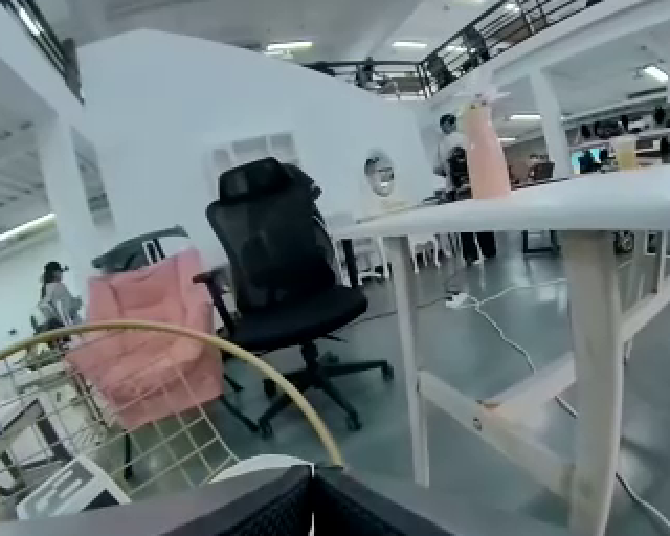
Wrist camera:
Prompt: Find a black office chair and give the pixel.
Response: (285, 264)

